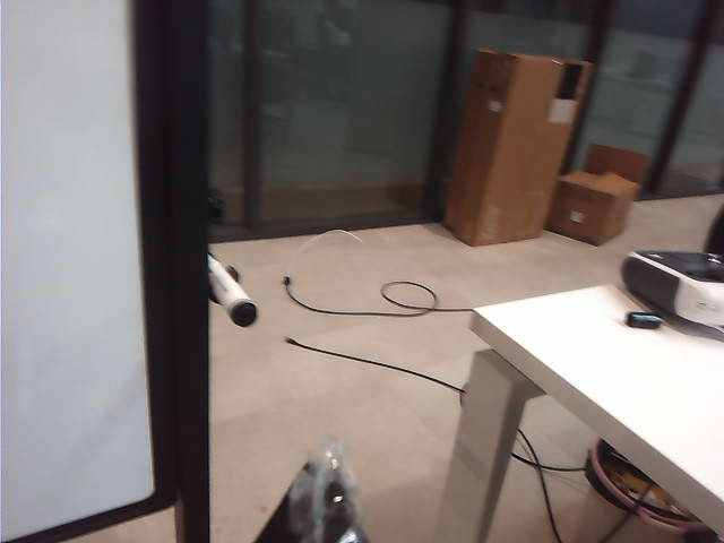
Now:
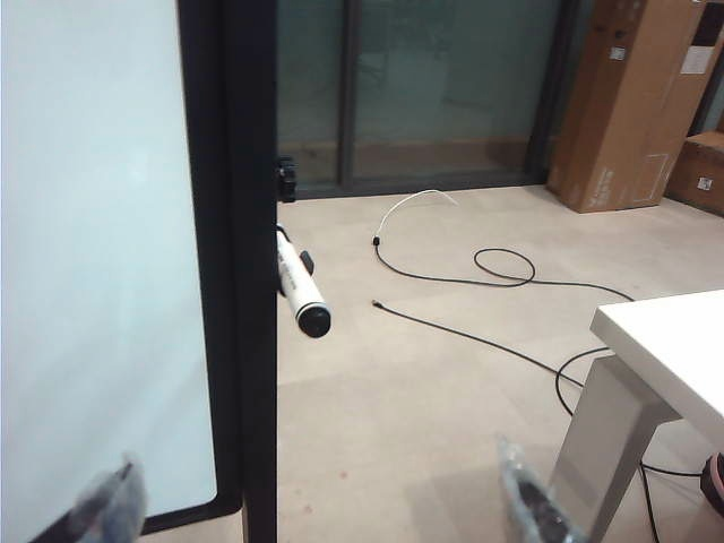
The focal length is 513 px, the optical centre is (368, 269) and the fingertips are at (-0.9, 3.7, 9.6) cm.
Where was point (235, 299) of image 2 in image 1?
[173, 304]
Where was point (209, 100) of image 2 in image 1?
[157, 142]
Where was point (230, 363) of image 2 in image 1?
[167, 362]
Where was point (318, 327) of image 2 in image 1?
[247, 317]
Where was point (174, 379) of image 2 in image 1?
[113, 388]
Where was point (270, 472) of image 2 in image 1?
[204, 477]
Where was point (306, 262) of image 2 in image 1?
[232, 274]
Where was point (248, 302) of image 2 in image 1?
[184, 306]
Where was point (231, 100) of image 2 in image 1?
[175, 142]
